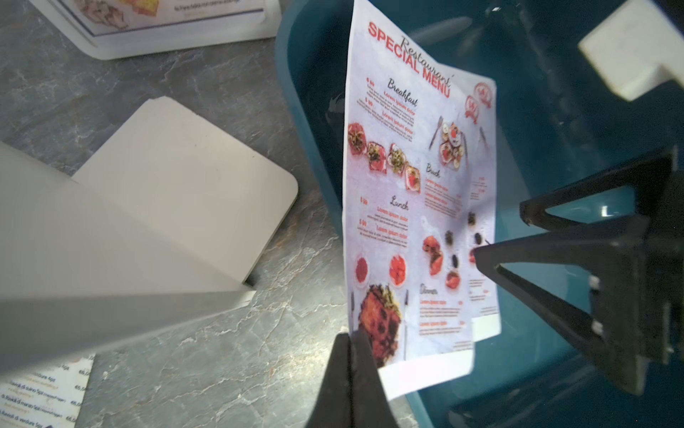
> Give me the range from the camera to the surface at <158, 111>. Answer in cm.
about 20.3 centimetres
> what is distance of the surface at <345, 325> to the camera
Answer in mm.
about 212 millimetres
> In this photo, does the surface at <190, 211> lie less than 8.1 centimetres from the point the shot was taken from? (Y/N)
N
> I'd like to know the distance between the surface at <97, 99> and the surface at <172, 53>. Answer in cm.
about 7.5 centimetres
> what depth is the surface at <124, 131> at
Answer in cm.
about 19.3 centimetres
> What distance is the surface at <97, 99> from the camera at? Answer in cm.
about 21.1 centimetres
